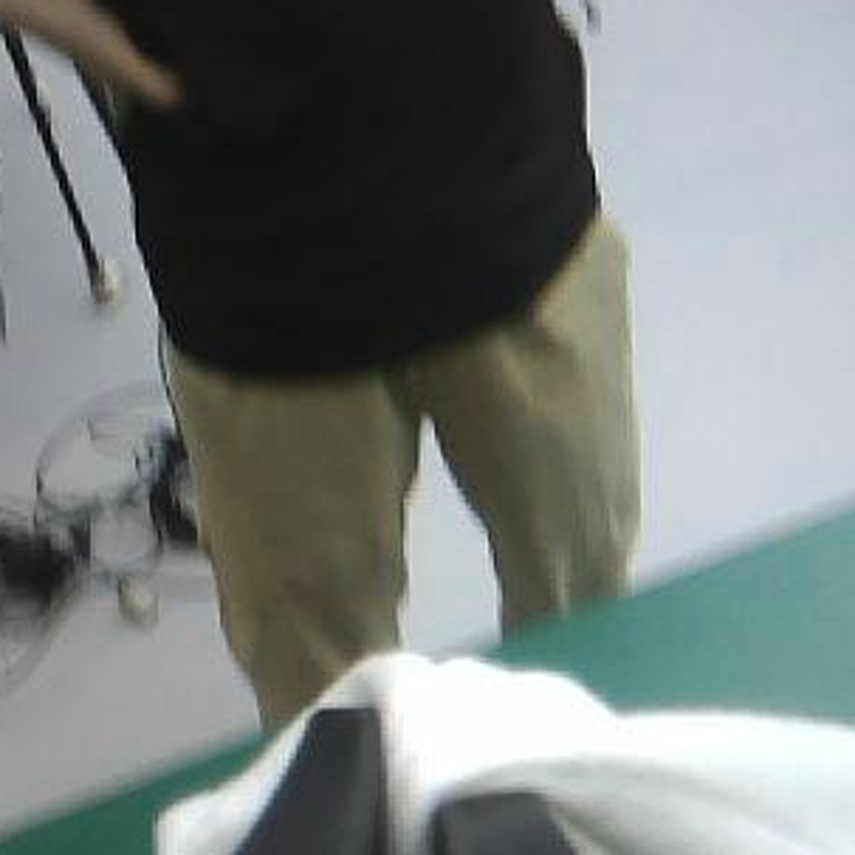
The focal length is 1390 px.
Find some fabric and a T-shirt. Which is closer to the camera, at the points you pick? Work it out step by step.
Fabric: at (303, 464), depth ≈ 102.3 cm
T-shirt: at (365, 190), depth ≈ 87.7 cm
Depths: 87.7 < 102.3
Closer to the camera: T-shirt
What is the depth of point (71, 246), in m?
2.947
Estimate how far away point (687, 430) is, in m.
2.063
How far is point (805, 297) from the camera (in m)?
2.232
